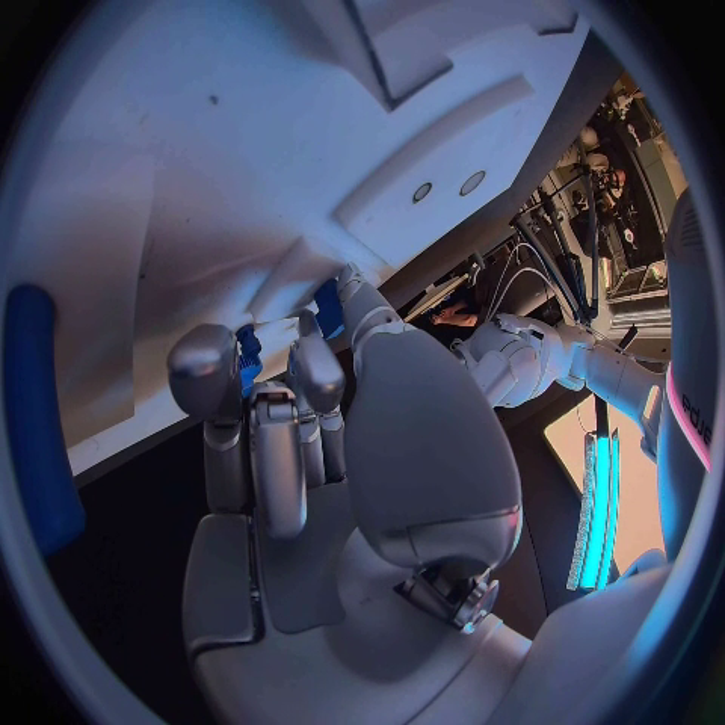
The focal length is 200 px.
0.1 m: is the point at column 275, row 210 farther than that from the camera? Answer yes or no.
no
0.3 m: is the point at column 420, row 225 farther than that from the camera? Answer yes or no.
no
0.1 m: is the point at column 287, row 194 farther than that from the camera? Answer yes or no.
no
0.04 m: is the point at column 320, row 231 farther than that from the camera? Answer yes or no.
yes
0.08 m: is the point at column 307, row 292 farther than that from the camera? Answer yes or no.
yes
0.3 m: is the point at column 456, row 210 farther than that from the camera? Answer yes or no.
no
